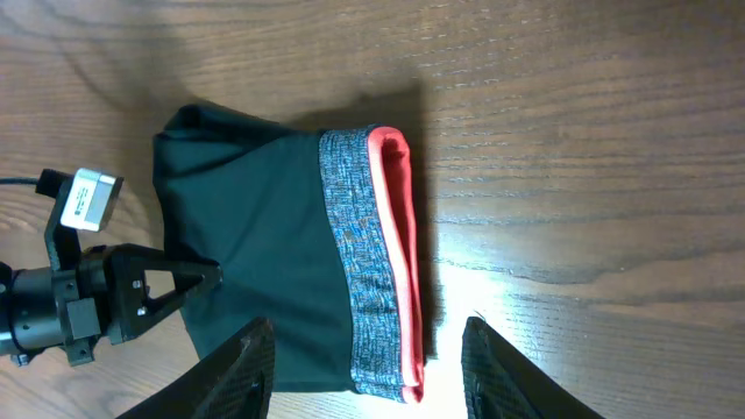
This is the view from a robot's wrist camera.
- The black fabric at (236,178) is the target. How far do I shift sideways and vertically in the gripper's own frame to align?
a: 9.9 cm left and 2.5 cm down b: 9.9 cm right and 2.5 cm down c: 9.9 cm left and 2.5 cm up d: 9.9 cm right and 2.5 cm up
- a
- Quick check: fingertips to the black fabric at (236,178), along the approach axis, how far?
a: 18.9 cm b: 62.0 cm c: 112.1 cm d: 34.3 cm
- a
